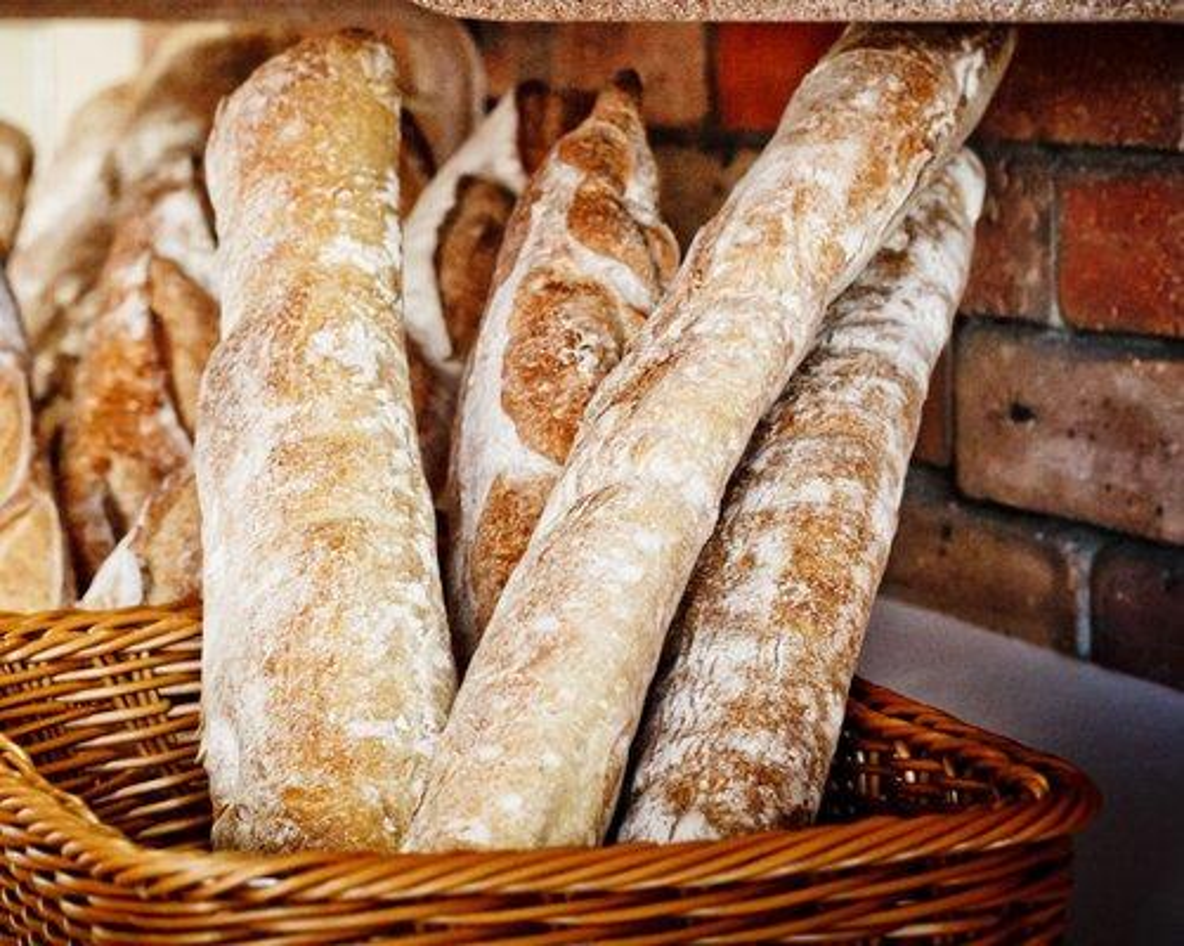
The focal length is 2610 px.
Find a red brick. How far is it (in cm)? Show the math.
Location: (606, 57)
Edge pixels: (478, 43), (705, 74)
Span in pixels = sqrt((705 - 478)^2 + (74 - 43)^2) = 229 px
Real span ≈ 18.1 cm
Depth = focal length * real span / span in pixels = 2610 * 18.1 / 229 = 206.3 cm
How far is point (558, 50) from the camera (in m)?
2.130
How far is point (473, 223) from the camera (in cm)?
187.1
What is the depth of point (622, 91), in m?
1.779
